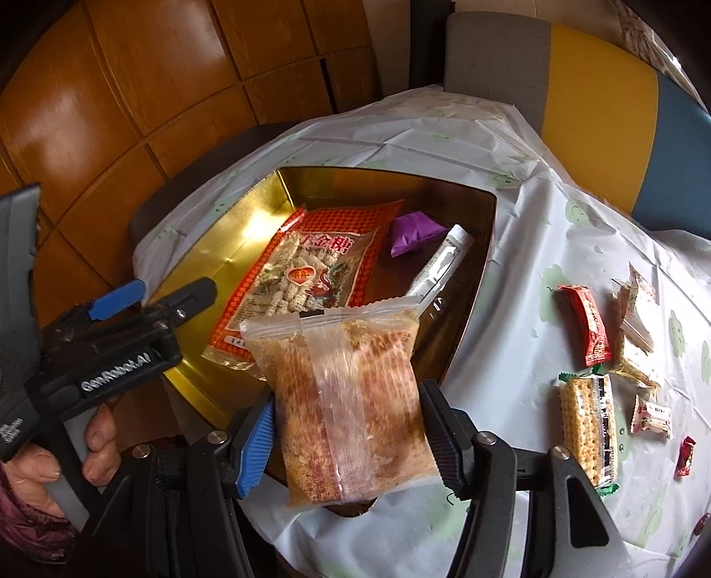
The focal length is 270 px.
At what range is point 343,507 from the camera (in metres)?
0.148

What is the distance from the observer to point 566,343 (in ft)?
0.573

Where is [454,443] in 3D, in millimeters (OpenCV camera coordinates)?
(33, 41, 73)

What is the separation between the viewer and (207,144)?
0.697 m

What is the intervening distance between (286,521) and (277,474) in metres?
0.040

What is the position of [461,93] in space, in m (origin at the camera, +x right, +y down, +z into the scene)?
(0.379, -0.733, 0.647)

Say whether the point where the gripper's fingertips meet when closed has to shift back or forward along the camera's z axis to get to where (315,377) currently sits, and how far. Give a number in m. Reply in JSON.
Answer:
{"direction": "back", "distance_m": 0.032}

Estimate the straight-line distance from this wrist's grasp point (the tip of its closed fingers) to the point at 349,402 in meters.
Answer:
0.033

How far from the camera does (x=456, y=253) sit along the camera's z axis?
0.209 m

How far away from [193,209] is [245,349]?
0.373 metres

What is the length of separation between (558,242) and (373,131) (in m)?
0.390

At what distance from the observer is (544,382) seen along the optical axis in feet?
0.538

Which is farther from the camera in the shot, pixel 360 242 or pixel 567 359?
pixel 360 242

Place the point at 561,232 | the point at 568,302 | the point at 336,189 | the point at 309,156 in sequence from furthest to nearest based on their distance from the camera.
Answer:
the point at 309,156
the point at 336,189
the point at 561,232
the point at 568,302

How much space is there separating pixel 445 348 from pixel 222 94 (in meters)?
0.992

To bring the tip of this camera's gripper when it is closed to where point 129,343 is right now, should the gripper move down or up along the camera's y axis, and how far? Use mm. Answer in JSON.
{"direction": "up", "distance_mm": 23}

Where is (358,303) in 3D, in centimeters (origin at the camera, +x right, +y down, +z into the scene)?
(0.7, -0.6, 21.1)

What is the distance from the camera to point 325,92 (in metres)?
0.896

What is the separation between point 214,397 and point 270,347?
149mm

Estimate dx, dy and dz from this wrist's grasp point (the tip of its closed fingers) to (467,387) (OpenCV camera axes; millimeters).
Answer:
(81, 17, 43)

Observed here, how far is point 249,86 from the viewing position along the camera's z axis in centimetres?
66.7

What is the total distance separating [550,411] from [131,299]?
0.343m

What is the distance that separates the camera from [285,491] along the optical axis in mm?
161

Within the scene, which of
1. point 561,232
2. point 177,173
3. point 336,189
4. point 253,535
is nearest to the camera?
point 253,535

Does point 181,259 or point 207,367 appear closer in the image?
point 207,367

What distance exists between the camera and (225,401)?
0.670ft

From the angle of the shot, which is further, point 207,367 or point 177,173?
point 177,173
